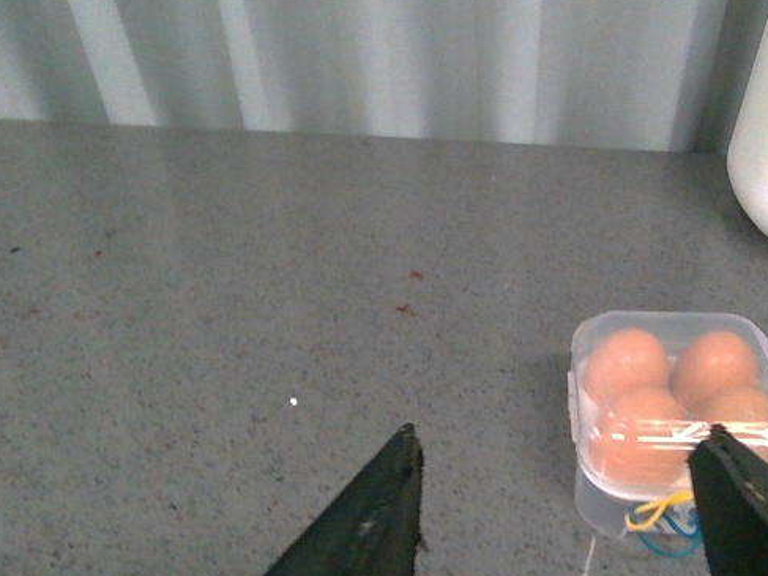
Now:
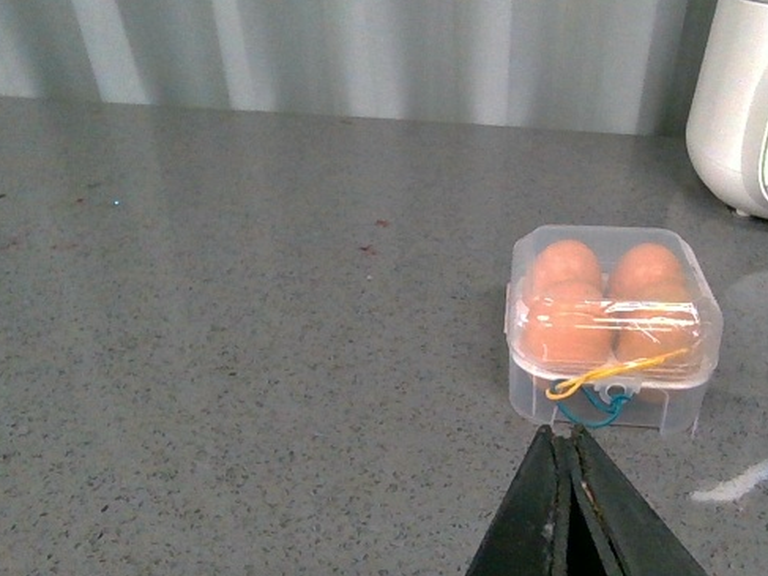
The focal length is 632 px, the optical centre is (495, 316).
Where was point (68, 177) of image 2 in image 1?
[83, 223]
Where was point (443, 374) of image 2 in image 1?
[503, 473]
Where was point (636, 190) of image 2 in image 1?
[677, 223]
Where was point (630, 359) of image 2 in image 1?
hidden
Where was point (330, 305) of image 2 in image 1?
[373, 384]
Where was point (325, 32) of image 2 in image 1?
[343, 50]
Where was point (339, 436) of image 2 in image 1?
hidden
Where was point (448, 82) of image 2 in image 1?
[472, 101]
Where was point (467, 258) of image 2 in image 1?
[511, 318]
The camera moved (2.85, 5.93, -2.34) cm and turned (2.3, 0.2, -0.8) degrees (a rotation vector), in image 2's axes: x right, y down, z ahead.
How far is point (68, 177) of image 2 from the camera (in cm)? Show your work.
Same point in image 1: (83, 223)
Lens distortion: small
Without the rotation = (83, 223) rotated by (-2.3, -0.2, 0.8) degrees = (83, 243)
Parallax in y = 243 - 177 = 66 px
Pixels from centre = 243 - 316 = -73 px
Depth = (focal length · move down - pixels from centre · move ahead) / parallax = (632 · 5.93 - (-73) · (-2.34)) / 66 = (3747.76 - 170.82) / 66 = 3576.94 / 66 = 54.2 cm
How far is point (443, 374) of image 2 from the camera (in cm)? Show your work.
Same point in image 1: (503, 473)
Lens distortion: small
Without the rotation = (503, 473) rotated by (-2.3, -0.2, 0.8) degrees = (498, 500)
Parallax in y = 500 - 374 = 126 px
Pixels from centre = 500 - 316 = 184 px
Depth = (focal length · move down - pixels from centre · move ahead) / parallax = (632 · 5.93 - 184 · (-2.34)) / 126 = (3747.76 - (-430.56)) / 126 = 4178.32 / 126 = 33.2 cm
